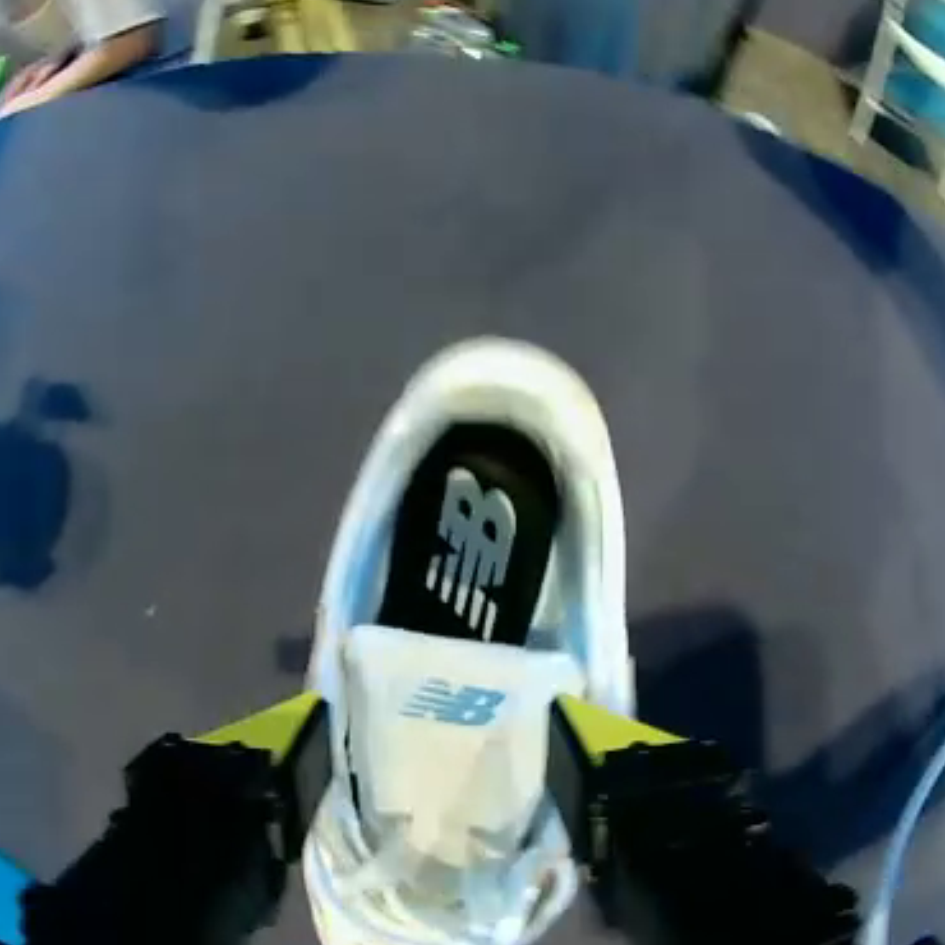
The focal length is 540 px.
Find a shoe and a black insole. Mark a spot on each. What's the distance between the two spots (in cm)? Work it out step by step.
Shoe: pixel (476, 575), depth ≈ 15.9 cm
Black insole: pixel (476, 524), depth ≈ 15.7 cm
Gap across the image ≈ 1.5 cm
Depth gap = 15.9 - 15.7 = 0.2 cm
Distance = √(gap across the image² + depth gap²) = √(1.5² + 0.2²) = 1.5 cm
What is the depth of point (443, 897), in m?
0.13
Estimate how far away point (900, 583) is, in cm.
21.9
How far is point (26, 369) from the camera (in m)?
0.28
